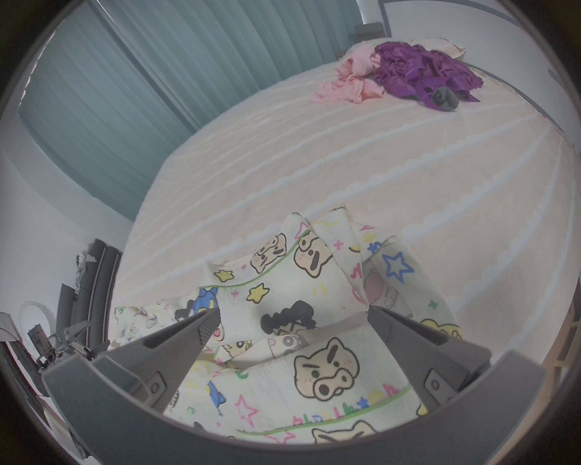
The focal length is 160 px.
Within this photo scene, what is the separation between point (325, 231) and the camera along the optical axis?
0.153 meters

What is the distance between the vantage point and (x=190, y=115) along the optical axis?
101.2 cm

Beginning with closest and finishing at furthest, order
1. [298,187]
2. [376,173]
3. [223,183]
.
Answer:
[376,173]
[298,187]
[223,183]

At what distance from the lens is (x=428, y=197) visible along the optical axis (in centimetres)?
13.7

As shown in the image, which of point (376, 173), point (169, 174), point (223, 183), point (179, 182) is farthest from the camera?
point (169, 174)

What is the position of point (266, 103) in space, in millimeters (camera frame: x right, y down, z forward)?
(-97, -524, 524)

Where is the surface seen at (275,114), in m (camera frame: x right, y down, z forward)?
(-0.044, -0.356, 0.405)

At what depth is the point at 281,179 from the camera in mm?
238

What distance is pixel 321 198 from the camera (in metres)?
0.191

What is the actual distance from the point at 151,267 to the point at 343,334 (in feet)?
1.365

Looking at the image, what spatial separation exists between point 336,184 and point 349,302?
0.141m

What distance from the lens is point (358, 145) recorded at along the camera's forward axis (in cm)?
21.0

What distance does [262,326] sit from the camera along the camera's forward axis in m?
0.120

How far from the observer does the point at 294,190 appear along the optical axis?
0.709 ft

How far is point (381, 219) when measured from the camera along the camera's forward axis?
0.150 meters

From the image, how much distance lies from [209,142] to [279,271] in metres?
0.654

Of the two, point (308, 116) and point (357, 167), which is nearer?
point (357, 167)

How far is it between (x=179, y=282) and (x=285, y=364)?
22.3cm

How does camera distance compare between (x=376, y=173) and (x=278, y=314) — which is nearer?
(x=278, y=314)

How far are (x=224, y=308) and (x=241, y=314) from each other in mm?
19

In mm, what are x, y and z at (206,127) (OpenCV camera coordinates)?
(-535, -666, 810)

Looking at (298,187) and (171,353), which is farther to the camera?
(298,187)

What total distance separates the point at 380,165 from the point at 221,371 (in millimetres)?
291
